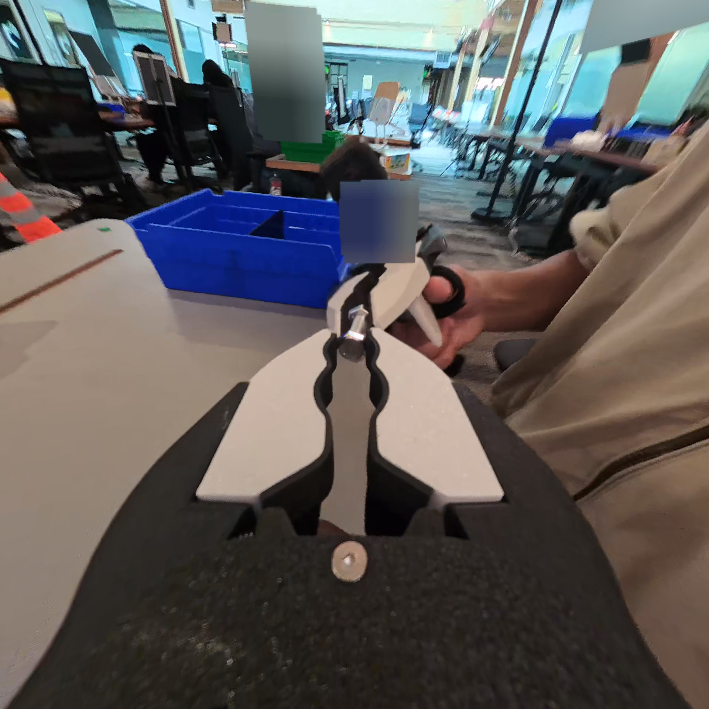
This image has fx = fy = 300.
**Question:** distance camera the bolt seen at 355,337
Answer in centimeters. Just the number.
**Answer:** 13.5

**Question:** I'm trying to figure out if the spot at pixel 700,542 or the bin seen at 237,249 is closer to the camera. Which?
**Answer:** spot at pixel 700,542

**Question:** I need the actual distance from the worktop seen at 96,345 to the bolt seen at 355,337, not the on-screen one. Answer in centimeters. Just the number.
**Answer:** 37.8

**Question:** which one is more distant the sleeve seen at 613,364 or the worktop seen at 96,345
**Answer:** worktop

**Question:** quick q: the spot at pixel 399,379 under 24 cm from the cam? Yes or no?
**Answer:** Yes

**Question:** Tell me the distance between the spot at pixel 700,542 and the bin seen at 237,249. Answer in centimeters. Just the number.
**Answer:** 47.6

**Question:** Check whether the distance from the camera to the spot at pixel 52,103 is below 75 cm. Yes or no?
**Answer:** No

